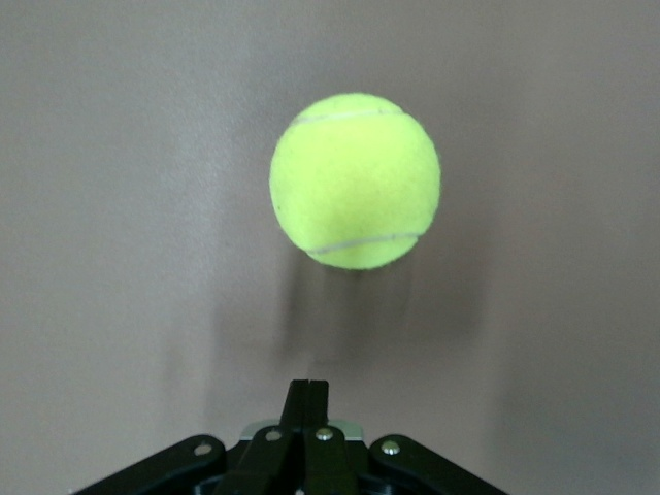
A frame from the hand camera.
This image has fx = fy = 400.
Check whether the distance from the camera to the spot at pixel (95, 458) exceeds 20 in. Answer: no
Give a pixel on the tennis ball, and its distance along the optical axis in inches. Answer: (354, 182), 5.0 in
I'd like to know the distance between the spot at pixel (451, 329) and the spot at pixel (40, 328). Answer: 7.1 in
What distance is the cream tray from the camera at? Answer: The camera can't see the cream tray from here.
